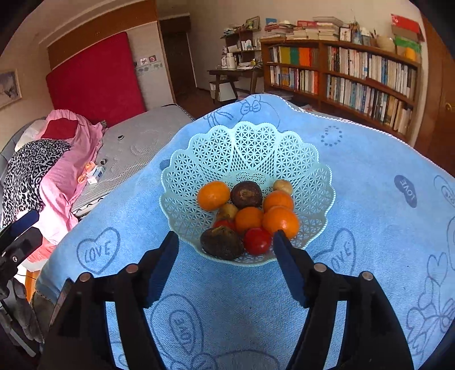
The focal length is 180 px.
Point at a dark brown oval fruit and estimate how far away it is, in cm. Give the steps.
Pixel: (245, 194)
Endpoints: (230, 196), (261, 193)
Size in the image = √((261 − 230)² + (196 − 193)²) = 31 px
Real size ≈ 4.0 cm
Depth = focal length × real size / size in the image = 180 × 4.0 / 31 = 23.2 cm
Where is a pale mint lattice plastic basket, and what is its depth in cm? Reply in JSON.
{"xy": [256, 153], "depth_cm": 28.3}
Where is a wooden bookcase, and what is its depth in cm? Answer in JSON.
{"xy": [326, 106], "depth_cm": 124.8}
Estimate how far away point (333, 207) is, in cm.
21.3
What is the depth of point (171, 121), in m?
1.587
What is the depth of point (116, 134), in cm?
166.9
